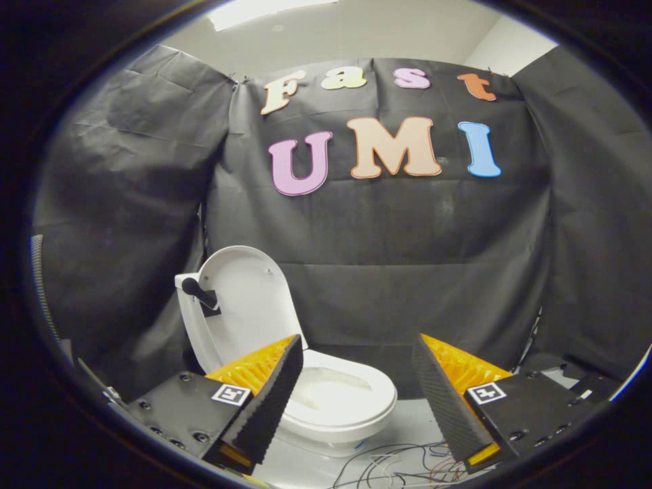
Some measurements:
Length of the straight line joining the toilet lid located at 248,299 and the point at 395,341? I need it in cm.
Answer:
about 60.5 cm
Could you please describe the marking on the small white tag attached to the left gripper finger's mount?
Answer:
It has a black and white square pattern, like a printed fiducial marker.
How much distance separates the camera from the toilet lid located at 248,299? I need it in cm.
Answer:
about 61.9 cm
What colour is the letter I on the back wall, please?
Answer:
Light blue
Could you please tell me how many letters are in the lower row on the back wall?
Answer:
There are three letters in the lower row.
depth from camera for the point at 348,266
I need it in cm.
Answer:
about 84.8 cm
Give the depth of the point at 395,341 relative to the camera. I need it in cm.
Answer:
about 79.5 cm
